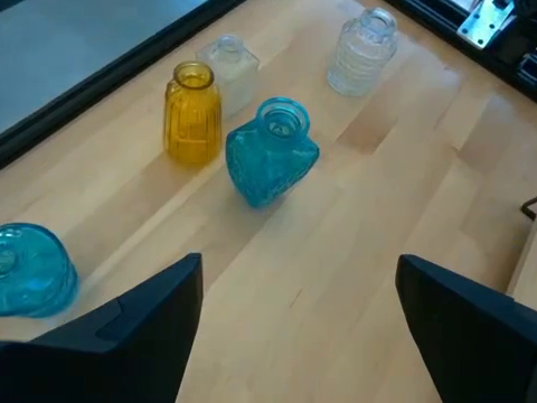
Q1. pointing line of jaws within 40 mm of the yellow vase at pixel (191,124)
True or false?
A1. False.

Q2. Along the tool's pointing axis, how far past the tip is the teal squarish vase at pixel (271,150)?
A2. 22.3 cm.

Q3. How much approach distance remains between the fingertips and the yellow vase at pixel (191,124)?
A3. 26.6 cm.

